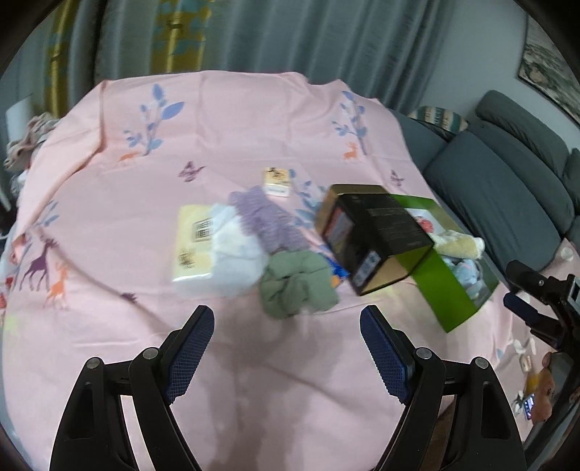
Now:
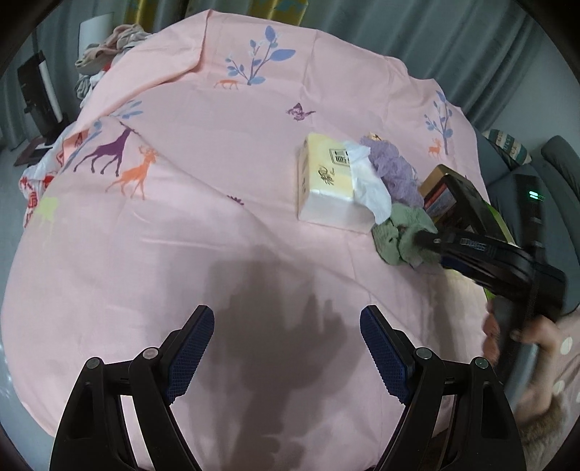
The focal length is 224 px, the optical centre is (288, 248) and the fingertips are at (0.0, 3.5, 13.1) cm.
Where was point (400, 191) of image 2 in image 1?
[270, 244]
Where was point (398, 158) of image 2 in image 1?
[261, 209]
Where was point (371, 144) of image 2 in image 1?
[237, 200]
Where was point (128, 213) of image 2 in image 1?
[60, 324]
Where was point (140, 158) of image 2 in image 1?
[57, 275]
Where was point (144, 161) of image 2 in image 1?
[60, 277]
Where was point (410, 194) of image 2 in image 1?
[288, 240]
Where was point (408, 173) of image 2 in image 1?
[276, 221]
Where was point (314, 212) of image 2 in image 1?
[189, 292]
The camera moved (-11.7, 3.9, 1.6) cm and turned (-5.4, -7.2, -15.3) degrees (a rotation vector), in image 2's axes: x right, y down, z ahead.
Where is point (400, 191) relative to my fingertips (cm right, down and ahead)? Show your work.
In image 1: (270, 244)
Lens distortion: too large to triangulate
Estimated depth ≈ 24.2 cm
Right of the camera ≈ 13.6 cm
Down from the camera ≈ -6.9 cm
Offset = (right, down, depth) - fingertips = (13.6, -6.9, 24.2) - (0.0, 3.5, 13.1) = (13.6, -10.4, 11.1) cm
Between the fingers? no
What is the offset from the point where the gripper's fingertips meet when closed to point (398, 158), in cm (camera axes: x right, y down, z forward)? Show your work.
In image 1: (261, 209)
Lens distortion: too large to triangulate
Estimated depth ≈ 23.4 cm
Right of the camera ≈ 13.5 cm
Down from the camera ≈ -11.0 cm
Offset = (right, down, depth) - fingertips = (13.5, -11.0, 23.4) - (0.0, 3.5, 13.1) = (13.5, -14.5, 10.3) cm
Between the fingers? no
